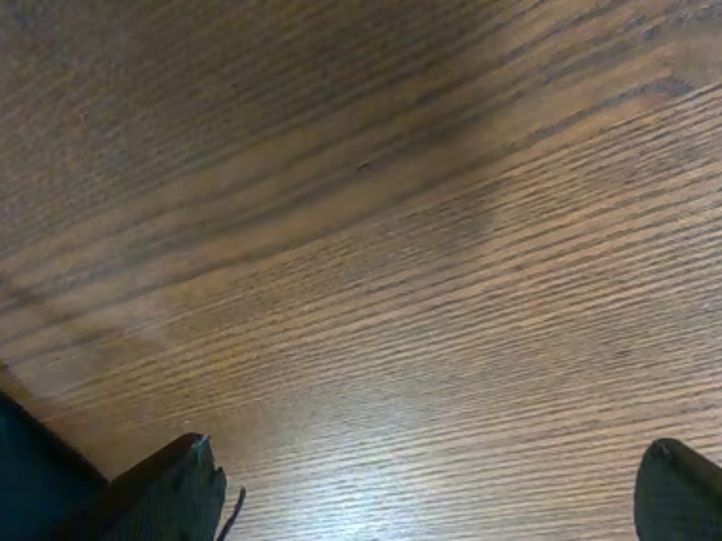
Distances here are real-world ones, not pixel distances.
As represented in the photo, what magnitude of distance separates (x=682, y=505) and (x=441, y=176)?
0.297ft

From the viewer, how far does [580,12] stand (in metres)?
0.12

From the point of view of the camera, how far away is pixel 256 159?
166mm

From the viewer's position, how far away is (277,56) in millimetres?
151

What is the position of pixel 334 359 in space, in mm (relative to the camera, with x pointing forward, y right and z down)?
(181, -7, 25)

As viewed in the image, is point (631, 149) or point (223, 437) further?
point (223, 437)

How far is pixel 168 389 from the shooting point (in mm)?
215

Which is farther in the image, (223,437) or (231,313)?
(223,437)

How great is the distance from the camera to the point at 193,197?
17.9 centimetres

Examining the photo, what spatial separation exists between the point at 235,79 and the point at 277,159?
0.02m

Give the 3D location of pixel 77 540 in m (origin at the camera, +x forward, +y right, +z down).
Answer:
(0.066, -0.028, 0.027)

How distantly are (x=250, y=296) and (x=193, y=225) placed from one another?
0.03 metres

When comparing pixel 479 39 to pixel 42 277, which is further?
pixel 42 277

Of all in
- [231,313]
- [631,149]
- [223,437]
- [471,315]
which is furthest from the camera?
[223,437]

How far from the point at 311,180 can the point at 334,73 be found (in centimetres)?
2.8

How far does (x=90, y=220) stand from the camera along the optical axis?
7.83 inches

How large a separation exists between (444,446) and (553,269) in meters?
0.06

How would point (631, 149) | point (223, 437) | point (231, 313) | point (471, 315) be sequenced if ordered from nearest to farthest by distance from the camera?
point (631, 149) < point (471, 315) < point (231, 313) < point (223, 437)

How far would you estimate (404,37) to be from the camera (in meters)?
0.14

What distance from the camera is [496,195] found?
0.14m

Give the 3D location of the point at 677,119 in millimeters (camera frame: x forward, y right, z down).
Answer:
(120, 65, -31)

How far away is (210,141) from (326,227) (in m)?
0.04

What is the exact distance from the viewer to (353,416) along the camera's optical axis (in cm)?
18.7
